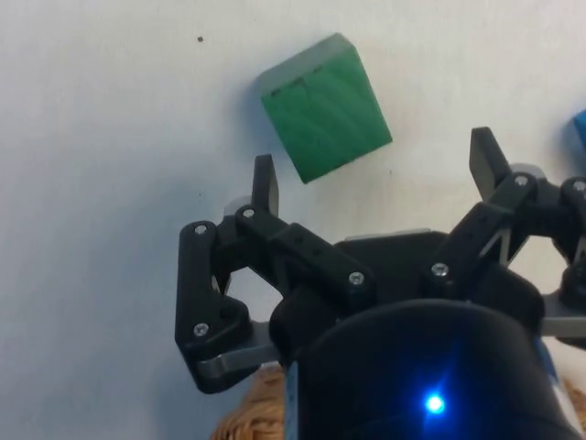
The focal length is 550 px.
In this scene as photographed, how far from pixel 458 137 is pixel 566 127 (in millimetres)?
64

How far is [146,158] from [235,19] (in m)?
0.090

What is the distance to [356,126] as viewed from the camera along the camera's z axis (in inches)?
10.51

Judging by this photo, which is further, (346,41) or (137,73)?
(137,73)

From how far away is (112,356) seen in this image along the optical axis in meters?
0.373

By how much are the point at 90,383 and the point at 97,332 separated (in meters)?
0.043

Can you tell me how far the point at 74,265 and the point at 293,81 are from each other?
0.183 meters

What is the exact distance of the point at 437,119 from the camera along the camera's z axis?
0.320 metres

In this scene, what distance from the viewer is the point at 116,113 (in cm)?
30.4

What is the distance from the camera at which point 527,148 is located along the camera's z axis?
33.2 centimetres

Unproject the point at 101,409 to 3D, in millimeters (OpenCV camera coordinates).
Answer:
(-135, 125, 391)

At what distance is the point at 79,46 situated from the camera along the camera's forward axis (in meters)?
0.288

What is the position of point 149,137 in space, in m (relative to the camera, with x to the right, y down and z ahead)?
(-0.081, -0.052, 0.311)

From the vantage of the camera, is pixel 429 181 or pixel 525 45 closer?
pixel 525 45

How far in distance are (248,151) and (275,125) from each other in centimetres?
5.8

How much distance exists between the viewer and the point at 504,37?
303 millimetres

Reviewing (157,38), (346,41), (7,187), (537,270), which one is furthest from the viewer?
(537,270)

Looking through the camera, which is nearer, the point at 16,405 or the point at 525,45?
the point at 525,45

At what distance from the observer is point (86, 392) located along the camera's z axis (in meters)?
0.384

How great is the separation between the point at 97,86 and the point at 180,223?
89 mm

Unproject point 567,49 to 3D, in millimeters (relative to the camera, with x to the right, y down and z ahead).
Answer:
(150, -99, 309)

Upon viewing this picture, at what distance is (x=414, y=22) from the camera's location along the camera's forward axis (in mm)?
296

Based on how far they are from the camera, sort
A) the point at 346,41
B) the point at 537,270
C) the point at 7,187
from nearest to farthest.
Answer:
the point at 346,41 < the point at 7,187 < the point at 537,270
